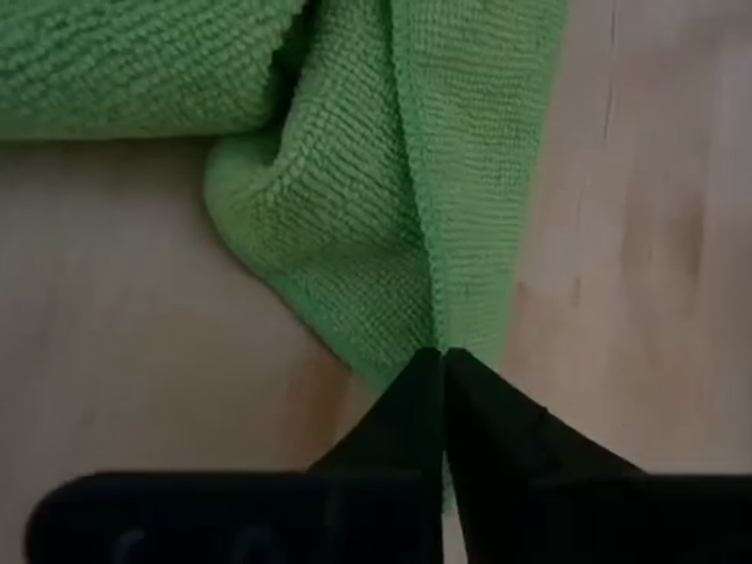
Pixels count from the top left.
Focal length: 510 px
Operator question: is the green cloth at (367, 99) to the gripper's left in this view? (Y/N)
Y

